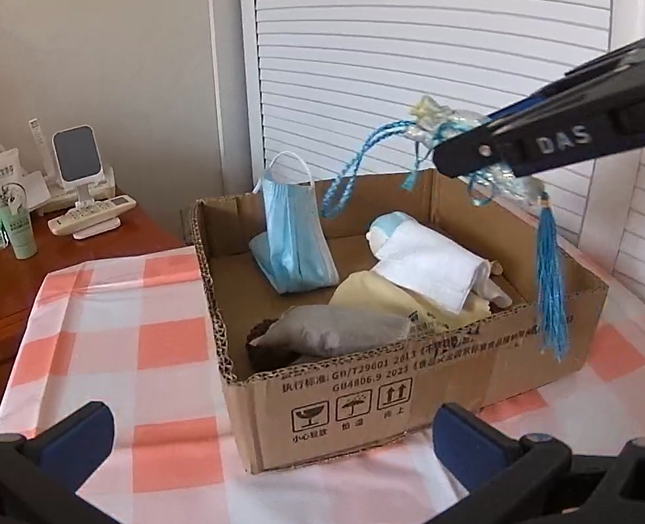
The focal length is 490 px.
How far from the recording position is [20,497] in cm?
6.3

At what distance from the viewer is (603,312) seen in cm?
39.0

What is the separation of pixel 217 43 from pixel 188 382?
82.1cm

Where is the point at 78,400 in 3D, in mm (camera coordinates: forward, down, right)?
(304, 96, -170)

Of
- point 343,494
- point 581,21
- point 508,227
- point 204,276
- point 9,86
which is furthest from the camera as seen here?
point 9,86

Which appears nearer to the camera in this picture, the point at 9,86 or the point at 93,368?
the point at 93,368

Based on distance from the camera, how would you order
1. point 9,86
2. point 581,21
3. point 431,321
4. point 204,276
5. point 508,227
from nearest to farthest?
1. point 204,276
2. point 431,321
3. point 508,227
4. point 581,21
5. point 9,86

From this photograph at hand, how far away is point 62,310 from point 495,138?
384 mm

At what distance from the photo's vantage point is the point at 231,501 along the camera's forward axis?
0.810ft

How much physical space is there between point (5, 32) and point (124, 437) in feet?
2.54

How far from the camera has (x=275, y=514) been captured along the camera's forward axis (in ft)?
0.79

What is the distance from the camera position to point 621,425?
279 mm

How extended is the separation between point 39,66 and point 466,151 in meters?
0.83

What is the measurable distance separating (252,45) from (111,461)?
2.913 ft

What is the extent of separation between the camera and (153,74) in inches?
35.08

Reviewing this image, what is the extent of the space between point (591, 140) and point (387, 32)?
607mm

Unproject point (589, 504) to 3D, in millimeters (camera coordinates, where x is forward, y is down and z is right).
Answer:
(65, 39, 45)

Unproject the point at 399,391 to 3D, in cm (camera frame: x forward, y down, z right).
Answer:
(25.9, 7.0, 4.3)

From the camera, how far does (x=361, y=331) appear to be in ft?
0.94

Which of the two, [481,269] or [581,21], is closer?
[481,269]

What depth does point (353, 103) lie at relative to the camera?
788 millimetres

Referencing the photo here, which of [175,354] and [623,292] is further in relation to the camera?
[623,292]

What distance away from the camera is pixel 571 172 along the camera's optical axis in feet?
1.74
